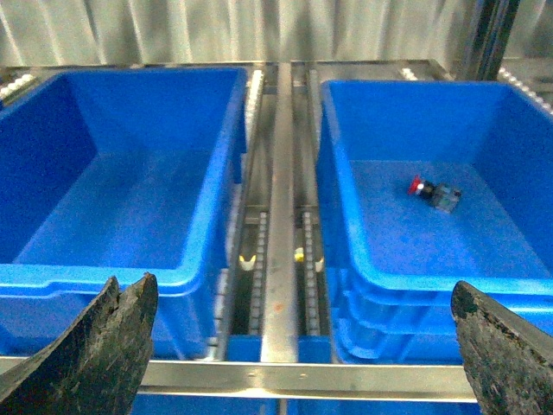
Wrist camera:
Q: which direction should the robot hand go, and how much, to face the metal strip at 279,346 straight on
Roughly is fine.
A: Left: 1 cm; down: 25 cm
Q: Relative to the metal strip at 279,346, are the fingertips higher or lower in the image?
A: Higher
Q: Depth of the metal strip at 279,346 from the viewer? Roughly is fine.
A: About 38 cm
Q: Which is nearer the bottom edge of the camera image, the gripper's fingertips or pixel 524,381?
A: Pixel 524,381
